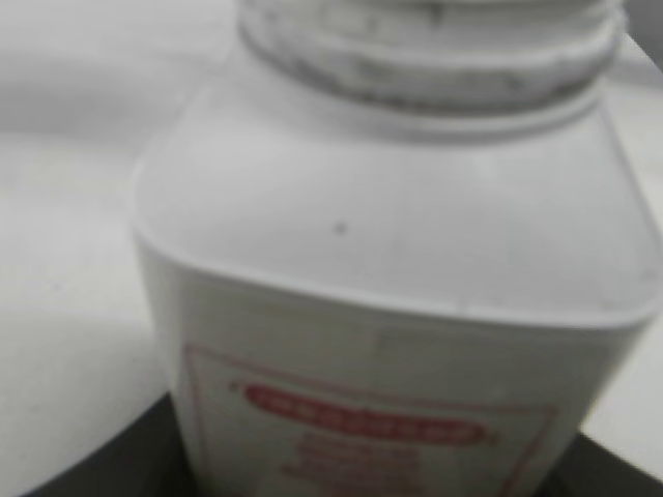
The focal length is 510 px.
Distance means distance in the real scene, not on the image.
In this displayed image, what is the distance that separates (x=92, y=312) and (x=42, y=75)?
16.2 cm

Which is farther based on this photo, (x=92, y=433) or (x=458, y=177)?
(x=458, y=177)

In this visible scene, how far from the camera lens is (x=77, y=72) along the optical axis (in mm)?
260

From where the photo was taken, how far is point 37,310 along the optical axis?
15.0 cm

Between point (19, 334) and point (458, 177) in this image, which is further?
point (458, 177)

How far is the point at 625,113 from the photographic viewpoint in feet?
0.969

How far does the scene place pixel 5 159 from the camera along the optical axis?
20.1 cm

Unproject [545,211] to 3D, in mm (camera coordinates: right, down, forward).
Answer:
(91, -8, 218)

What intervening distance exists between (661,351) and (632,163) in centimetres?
12.3

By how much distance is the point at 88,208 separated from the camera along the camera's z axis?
185 millimetres

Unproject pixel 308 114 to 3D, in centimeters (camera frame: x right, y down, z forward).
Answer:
(-1.2, -5.8, 25.2)

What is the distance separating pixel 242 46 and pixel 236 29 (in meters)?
0.024

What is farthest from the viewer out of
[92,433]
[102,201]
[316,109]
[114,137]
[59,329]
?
[316,109]

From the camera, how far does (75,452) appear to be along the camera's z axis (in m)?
0.120

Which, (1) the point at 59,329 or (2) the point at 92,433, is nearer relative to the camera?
(2) the point at 92,433

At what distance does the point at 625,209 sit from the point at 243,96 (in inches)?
7.29

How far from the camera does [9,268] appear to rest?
0.526ft

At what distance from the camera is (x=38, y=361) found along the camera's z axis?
0.137m

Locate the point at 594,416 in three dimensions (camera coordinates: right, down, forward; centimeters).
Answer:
(7.3, 5.2, 14.3)

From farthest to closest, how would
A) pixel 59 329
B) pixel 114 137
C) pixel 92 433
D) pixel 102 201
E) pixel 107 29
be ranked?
pixel 107 29 → pixel 114 137 → pixel 102 201 → pixel 59 329 → pixel 92 433

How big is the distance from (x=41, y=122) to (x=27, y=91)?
3.1 centimetres

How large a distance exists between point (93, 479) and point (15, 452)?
2.93 inches

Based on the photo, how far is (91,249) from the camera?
17.1 cm
